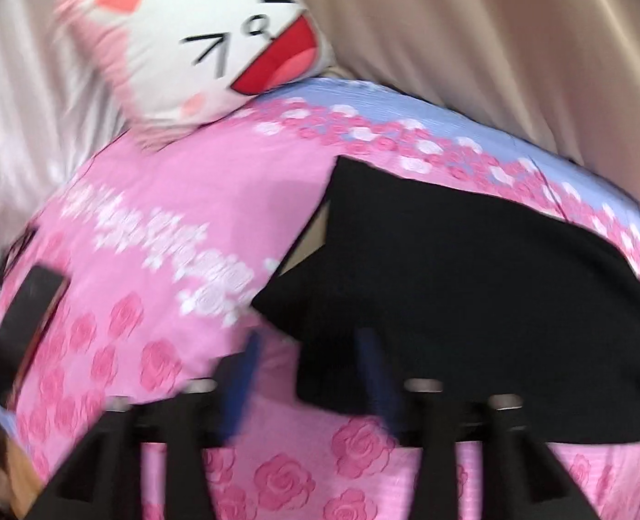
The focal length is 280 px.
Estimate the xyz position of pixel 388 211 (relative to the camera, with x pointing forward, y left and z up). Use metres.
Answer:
(0.225, -0.057, 0.040)

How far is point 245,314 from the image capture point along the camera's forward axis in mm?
192

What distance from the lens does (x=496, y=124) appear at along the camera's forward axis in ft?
1.27

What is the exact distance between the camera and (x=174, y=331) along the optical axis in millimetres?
180

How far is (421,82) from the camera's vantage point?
15.75 inches

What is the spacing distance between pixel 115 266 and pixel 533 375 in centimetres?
37.1

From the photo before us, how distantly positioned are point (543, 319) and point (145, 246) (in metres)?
0.36

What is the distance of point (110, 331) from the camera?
17.3 cm

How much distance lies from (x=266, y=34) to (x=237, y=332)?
0.42 meters

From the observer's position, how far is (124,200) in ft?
0.90

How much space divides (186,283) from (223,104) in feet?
1.01

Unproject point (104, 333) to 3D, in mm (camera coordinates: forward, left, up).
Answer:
(172, 174, -60)

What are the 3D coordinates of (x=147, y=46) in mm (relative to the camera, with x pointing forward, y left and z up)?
(240, 231, 291)

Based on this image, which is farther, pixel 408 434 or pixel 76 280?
pixel 76 280

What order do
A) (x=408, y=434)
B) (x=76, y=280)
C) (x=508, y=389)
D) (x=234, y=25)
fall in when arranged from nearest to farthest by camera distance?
(x=408, y=434) < (x=508, y=389) < (x=76, y=280) < (x=234, y=25)

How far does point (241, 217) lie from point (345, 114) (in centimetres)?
26.2

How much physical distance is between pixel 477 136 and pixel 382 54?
21.6 cm

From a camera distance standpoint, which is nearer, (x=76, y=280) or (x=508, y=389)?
(x=508, y=389)

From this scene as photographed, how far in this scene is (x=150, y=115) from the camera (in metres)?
0.32

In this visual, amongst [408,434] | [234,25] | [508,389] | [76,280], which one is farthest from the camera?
[234,25]

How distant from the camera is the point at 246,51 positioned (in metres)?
0.32

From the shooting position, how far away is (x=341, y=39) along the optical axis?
393 millimetres

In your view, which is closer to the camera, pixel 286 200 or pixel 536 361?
pixel 536 361
